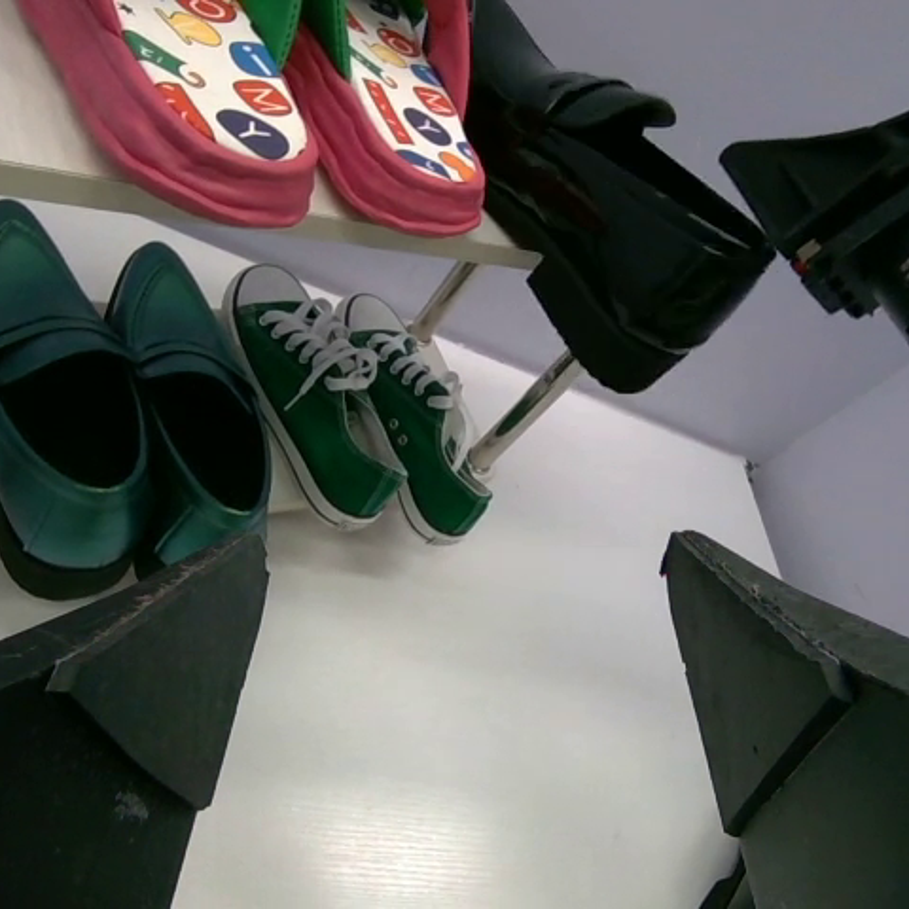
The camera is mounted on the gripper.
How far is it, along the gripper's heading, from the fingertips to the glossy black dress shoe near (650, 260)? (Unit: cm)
approximately 22.6 cm

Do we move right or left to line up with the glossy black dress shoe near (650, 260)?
right

